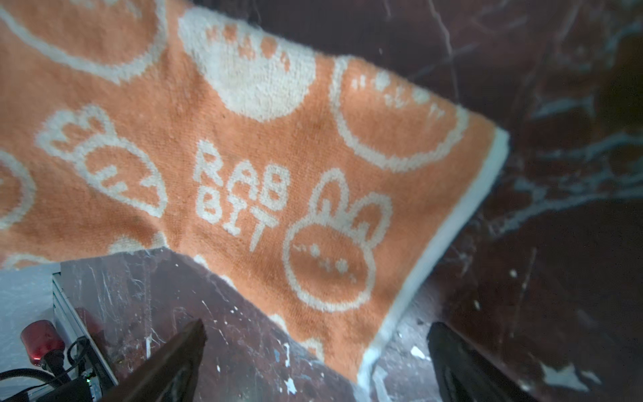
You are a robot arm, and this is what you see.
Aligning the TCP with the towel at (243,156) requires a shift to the left.
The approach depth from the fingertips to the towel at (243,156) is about 0.048 metres.
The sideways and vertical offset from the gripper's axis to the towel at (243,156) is 0.032 metres to the left and 0.056 metres up.
